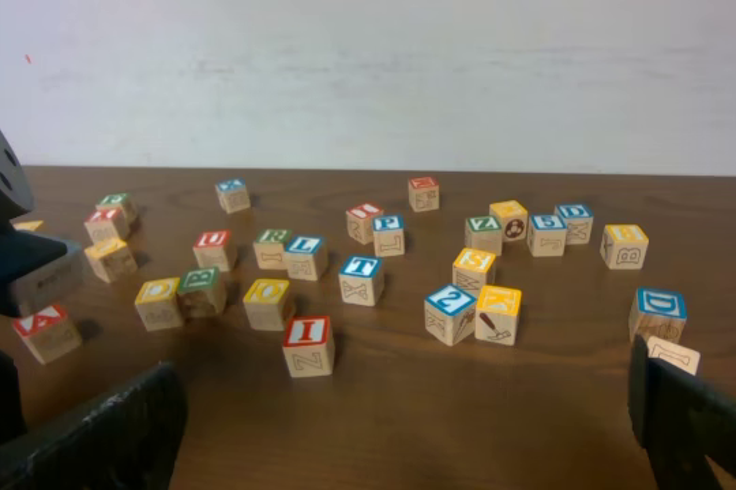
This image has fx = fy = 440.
Prompt: Straight-line from the fingertips, is the J-marked block near <658, 313> further than 70 cm away?
[A] No [B] Yes
Response: [A]

Prompt: Which lateral direction in the image, right or left, should the wooden cube near <307, 347> be shifted to align with the gripper?
[A] left [B] right
Response: [B]

Prompt: If the gripper were moved 32 cm forward, would its fingertips pass beyond the wooden cube near <307, 347>?
[A] Yes [B] No
Response: [A]

